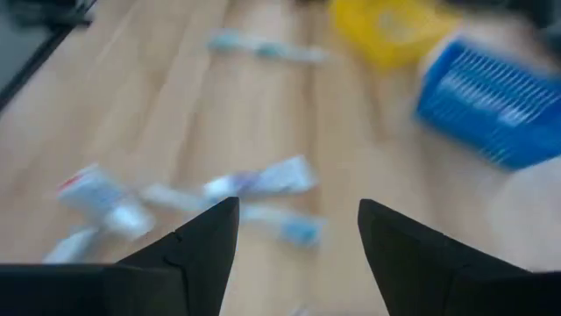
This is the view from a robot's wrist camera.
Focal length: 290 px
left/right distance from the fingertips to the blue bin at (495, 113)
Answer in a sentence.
The left-right offset of the blue bin at (495, 113) with respect to the end effector is 20.3cm right.
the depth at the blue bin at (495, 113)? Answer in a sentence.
The blue bin at (495, 113) appears at a camera distance of 27.8cm.
